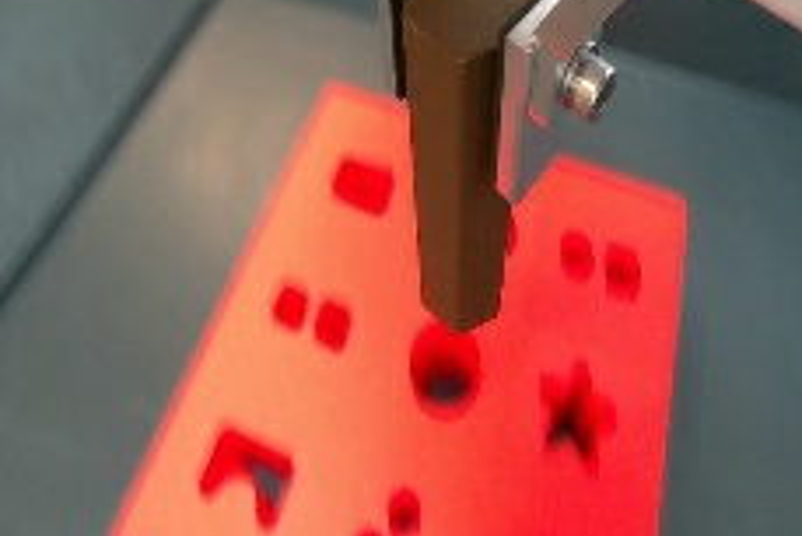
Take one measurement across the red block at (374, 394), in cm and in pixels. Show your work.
Real size ≈ 23.3 cm
Opposite edges: (204, 339), (661, 487)
Size in pixels = sqrt((661 - 204)^2 + (487 - 339)^2) = 480 px
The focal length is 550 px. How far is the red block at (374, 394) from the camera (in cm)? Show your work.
Distance = focal length * real size / size in pixels = 550 * 23.3 / 480 = 26.7 cm
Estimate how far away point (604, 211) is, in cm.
31.5
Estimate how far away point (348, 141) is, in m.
0.342
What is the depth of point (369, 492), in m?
0.252
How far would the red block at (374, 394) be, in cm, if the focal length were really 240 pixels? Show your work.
Distance = focal length * real size / size in pixels = 240 * 23.3 / 480 = 11.7 cm
